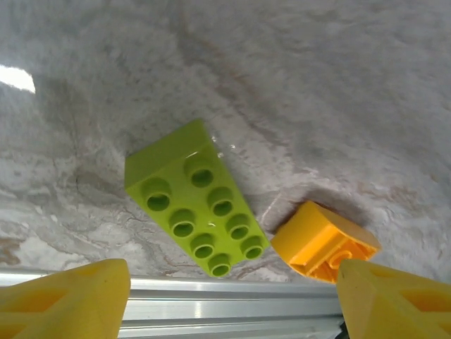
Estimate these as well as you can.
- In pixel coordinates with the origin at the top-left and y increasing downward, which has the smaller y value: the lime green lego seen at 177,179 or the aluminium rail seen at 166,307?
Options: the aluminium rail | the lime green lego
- the lime green lego
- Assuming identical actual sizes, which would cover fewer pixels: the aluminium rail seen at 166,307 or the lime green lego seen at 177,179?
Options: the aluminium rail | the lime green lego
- the aluminium rail
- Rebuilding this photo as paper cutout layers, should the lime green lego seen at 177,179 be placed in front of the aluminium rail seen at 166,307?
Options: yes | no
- yes
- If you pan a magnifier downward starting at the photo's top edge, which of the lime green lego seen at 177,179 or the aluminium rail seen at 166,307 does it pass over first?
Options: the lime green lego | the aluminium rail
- the lime green lego
